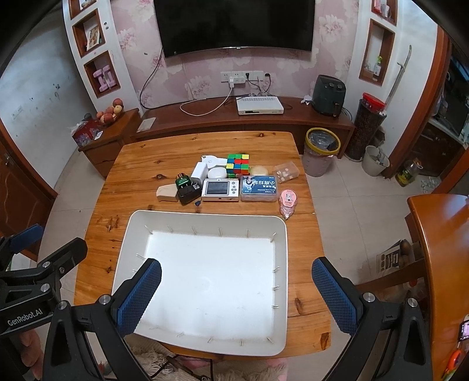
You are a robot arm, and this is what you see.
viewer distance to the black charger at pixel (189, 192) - 16.4 in
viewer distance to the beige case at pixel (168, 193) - 16.9 in
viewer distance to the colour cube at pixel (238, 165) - 16.8 in
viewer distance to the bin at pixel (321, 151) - 40.6 in
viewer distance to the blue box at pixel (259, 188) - 16.4 in
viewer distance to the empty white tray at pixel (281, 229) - 12.7 in
